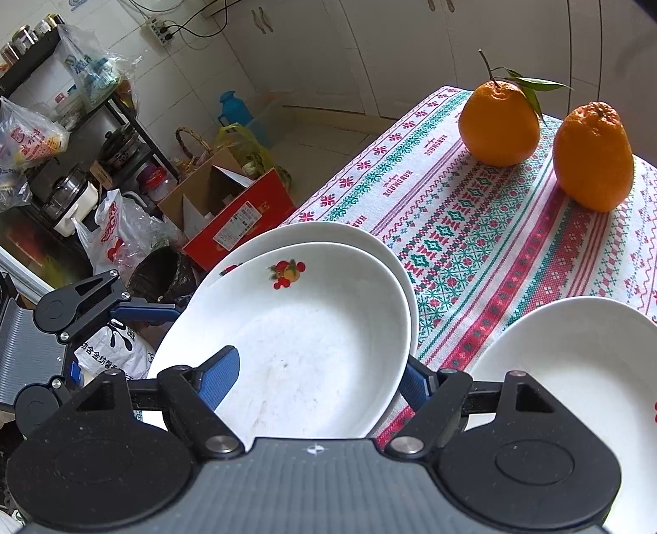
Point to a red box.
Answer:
(238,215)

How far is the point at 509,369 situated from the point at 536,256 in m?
0.099

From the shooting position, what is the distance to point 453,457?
0.049 metres

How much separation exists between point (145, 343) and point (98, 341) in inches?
7.69

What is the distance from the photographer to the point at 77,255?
1.033m

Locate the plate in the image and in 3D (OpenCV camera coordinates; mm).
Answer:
(301, 329), at (-15, 35, 175)

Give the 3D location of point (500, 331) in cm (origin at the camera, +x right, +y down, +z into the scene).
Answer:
(11.4, 4.1, 18.1)

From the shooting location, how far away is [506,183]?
0.244 metres

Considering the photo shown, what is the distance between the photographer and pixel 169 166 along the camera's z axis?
45.77 inches

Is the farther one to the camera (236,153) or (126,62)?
(236,153)

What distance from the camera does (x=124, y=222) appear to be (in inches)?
36.38

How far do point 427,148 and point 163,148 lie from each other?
150.5cm

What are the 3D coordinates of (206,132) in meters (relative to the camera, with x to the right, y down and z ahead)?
(-0.643, -0.728, 1.481)

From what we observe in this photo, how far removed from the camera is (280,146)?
1516mm

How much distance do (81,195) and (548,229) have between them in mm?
1349

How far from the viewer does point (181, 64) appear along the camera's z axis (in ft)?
3.969

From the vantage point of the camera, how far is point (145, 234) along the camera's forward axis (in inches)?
38.64

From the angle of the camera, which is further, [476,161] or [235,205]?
[235,205]

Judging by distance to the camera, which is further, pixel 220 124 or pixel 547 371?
pixel 220 124
